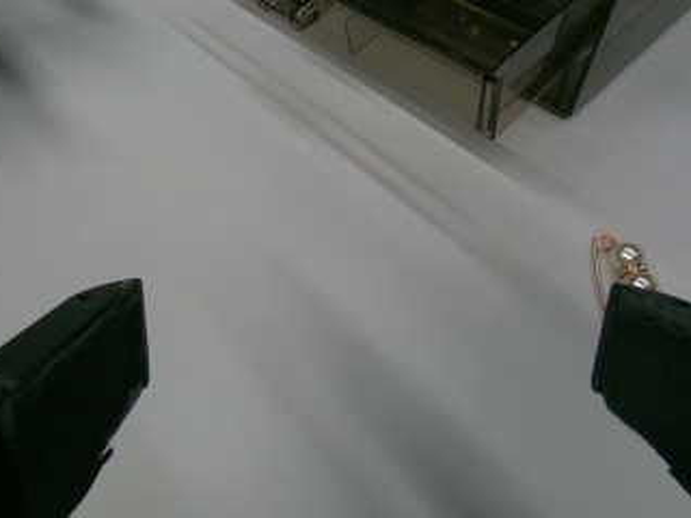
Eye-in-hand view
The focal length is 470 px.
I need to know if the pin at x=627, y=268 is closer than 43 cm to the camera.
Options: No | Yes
Yes

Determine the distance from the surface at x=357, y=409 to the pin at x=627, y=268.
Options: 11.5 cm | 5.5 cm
11.5 cm

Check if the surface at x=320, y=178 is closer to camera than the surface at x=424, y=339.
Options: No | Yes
No

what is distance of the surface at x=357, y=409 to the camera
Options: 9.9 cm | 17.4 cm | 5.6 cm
17.4 cm

